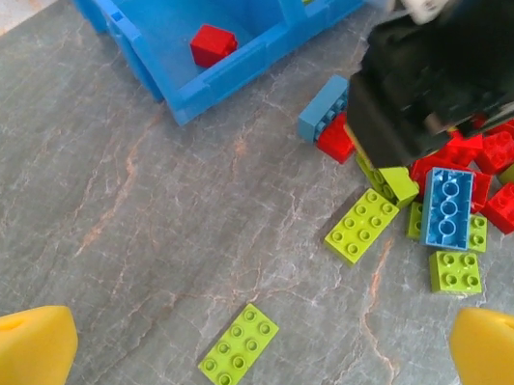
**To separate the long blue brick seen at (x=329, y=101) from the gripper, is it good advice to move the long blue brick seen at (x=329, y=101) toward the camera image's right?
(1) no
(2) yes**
2

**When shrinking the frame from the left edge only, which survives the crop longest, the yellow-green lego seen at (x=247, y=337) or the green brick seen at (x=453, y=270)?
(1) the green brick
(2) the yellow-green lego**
1

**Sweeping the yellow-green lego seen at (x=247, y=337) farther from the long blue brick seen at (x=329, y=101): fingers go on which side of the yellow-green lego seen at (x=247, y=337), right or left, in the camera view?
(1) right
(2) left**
1

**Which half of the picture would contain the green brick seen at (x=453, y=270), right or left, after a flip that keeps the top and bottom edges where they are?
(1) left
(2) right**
1

